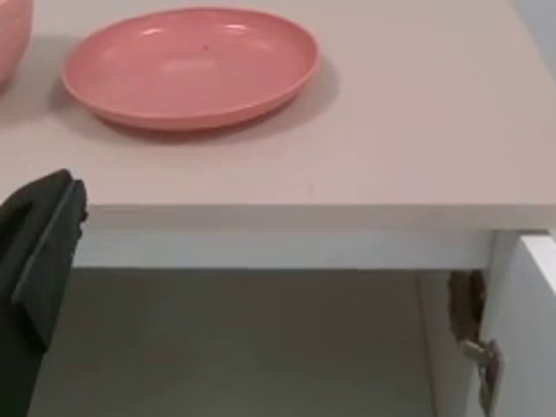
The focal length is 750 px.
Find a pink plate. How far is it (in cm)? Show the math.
Pixel: (192, 69)
Opposite edges: (64, 79), (318, 59)
Size in the image = √((318 − 64)² + (79 − 59)²) = 255 px
Physical size ≈ 16.5 cm
Depth = focal length × physical size / size in the image = 750 × 16.5 / 255 = 48.5 cm
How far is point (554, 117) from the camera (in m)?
0.466
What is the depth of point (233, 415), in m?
0.723
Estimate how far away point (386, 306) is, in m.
0.830
